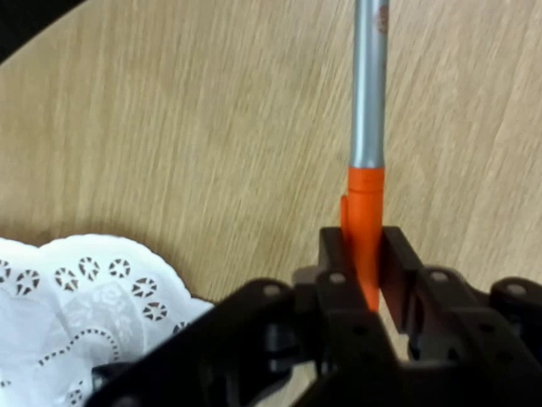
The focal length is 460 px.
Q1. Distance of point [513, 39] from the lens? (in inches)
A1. The camera is 9.2 inches from point [513, 39].

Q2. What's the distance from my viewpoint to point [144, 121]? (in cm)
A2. Estimated at 24.6 centimeters.

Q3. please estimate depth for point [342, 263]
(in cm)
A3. Depth: 13.9 centimeters.

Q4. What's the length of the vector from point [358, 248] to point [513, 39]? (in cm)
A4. ~15.5 centimeters

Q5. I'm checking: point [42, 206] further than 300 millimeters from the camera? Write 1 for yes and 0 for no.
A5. 0

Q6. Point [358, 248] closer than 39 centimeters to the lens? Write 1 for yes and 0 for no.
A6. 1

